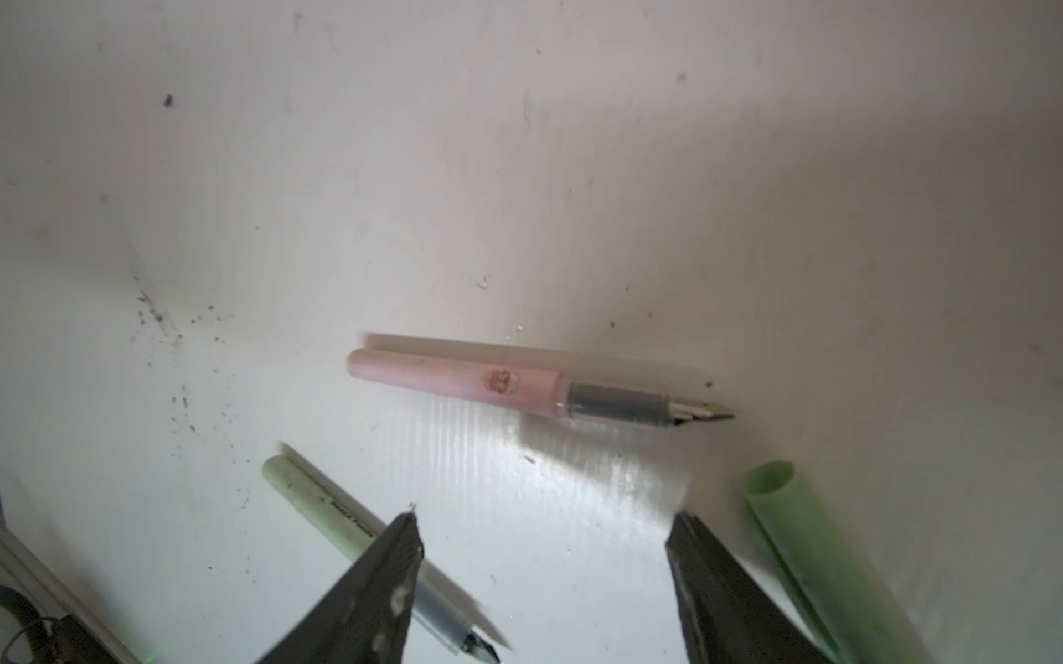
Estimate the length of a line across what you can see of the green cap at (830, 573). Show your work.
Physical size: about 1.9 cm
Opposite edges: (792, 601), (856, 555)
Size in pixels = sqrt((856 - 792)^2 + (601 - 555)^2) = 79 px
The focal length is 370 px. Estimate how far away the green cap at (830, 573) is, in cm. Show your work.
Distance = focal length * physical size / size in pixels = 370 * 1.9 / 79 = 8.9 cm
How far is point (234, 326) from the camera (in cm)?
16.4
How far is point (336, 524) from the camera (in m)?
0.15
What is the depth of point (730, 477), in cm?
9.6
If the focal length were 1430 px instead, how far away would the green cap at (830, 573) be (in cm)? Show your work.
Distance = focal length * physical size / size in pixels = 1430 * 1.9 / 79 = 34.4 cm
